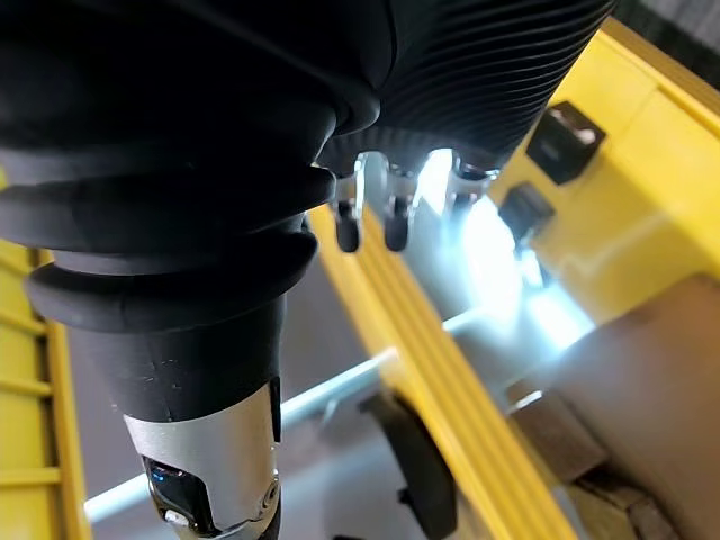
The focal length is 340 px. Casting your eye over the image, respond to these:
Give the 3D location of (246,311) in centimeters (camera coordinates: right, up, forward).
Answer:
(-1.8, -0.5, 6.1)

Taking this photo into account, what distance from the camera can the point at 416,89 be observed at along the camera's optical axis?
8.1 cm

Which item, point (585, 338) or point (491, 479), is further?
point (585, 338)

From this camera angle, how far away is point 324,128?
0.211ft

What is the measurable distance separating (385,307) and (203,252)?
0.392 metres

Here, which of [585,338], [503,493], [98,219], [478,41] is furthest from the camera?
[585,338]

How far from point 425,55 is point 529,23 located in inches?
0.79

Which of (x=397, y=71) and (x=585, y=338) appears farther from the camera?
(x=585, y=338)

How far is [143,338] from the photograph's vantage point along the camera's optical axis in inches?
2.26

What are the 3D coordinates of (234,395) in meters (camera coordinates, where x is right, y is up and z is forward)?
(-0.024, -0.023, 0.070)

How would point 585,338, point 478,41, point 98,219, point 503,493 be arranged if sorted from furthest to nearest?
point 585,338 → point 503,493 → point 478,41 → point 98,219

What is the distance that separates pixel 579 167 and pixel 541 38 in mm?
651

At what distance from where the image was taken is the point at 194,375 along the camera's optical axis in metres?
0.064

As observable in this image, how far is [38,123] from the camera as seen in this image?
4.2 cm

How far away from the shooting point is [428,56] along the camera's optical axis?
72 mm

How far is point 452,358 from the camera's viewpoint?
1.382 feet

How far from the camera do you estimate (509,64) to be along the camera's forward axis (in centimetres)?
7.5

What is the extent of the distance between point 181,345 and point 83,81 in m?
0.040

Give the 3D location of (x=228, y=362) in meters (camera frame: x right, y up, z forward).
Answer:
(-0.023, -0.015, 0.065)

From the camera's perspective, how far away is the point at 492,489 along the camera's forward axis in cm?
35.5

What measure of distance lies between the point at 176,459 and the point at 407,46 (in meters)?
0.097

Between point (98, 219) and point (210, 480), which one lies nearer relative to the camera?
point (98, 219)
